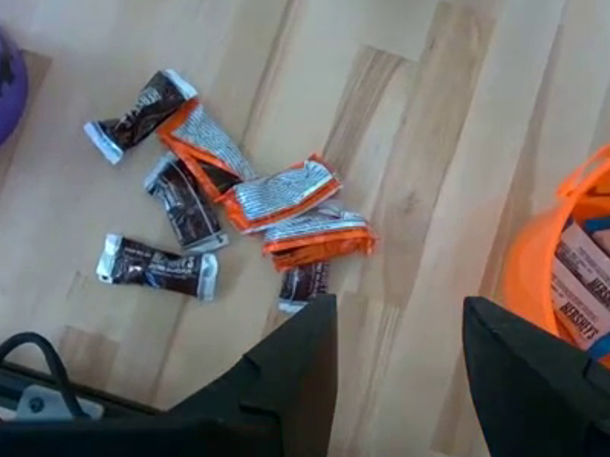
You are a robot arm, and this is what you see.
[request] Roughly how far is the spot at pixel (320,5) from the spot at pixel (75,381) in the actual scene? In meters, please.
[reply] about 0.306 m
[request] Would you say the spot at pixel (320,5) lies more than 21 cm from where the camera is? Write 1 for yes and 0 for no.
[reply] 1
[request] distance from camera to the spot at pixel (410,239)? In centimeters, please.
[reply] about 33.6 cm
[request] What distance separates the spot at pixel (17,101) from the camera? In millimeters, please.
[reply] about 348 mm
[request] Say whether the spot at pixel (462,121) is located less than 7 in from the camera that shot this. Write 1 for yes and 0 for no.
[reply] 0
